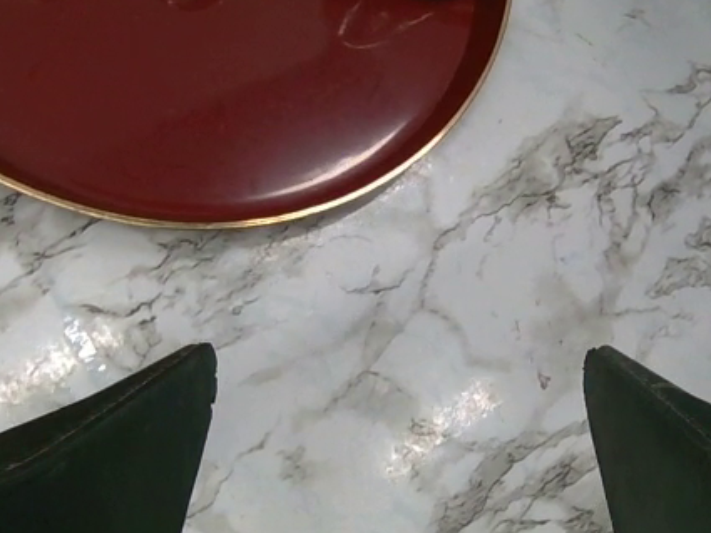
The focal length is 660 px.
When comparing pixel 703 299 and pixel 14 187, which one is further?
pixel 703 299

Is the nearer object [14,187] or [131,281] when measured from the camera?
[14,187]

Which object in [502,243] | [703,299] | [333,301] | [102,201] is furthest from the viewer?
[703,299]

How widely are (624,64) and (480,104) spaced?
0.097 meters

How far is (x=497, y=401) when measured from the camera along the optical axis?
31.8cm

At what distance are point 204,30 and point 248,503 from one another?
21.2cm

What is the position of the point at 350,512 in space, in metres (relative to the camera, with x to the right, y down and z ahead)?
(-0.002, 0.112, 0.296)

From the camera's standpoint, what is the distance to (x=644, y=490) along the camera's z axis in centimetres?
10.5

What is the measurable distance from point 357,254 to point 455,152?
75mm

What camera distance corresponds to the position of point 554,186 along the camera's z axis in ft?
1.119

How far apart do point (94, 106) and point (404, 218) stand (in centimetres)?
14.4

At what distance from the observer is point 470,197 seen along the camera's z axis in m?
0.329

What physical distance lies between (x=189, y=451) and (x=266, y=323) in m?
0.161

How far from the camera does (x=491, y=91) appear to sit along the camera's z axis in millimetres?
340

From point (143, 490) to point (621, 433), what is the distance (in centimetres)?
8.7

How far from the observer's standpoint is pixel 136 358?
286 millimetres

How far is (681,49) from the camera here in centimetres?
37.3

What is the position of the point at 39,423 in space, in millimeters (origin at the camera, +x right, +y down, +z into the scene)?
(-48, 24, 104)

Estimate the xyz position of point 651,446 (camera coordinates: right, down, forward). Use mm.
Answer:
(48, 29, 101)

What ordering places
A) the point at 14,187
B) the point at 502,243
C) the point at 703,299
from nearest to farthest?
the point at 14,187 → the point at 502,243 → the point at 703,299

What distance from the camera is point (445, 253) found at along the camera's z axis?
1.059 feet

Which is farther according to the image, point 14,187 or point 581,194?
point 581,194

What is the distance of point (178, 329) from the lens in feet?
0.954
